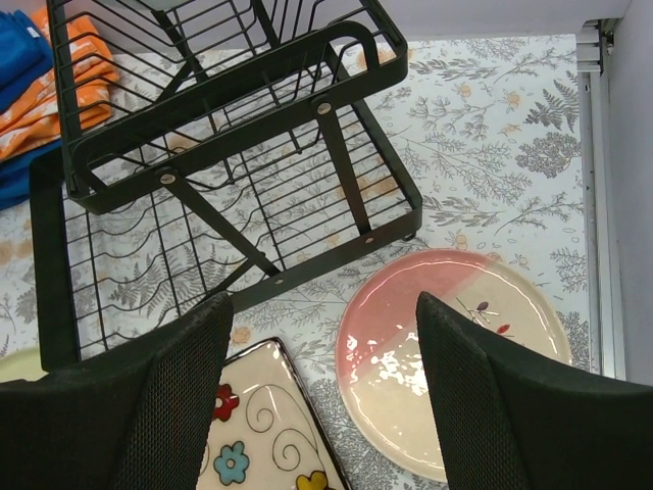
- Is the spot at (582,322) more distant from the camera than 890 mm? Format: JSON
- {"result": false}
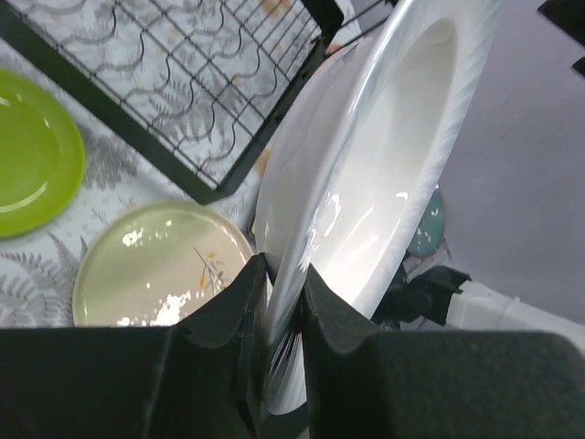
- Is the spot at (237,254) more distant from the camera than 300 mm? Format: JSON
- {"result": true}
